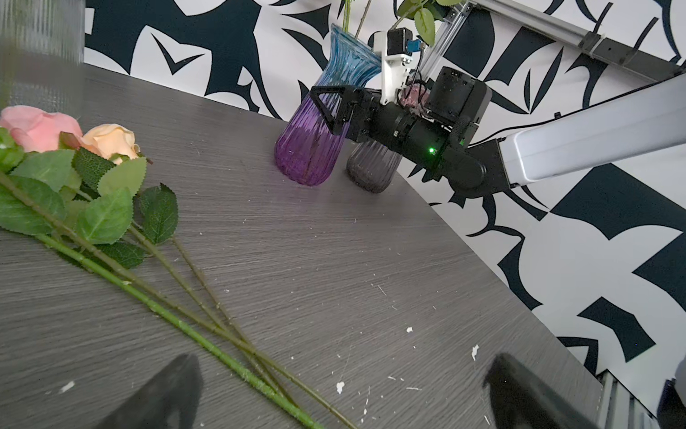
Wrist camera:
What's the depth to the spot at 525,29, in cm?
69.4 cm.
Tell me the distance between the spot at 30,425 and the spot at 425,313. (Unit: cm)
38.7 cm.
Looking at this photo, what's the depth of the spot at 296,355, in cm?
28.0 cm.
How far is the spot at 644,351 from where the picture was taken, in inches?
22.2 in.
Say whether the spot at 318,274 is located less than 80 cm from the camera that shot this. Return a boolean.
True
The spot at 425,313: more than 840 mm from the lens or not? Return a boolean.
False
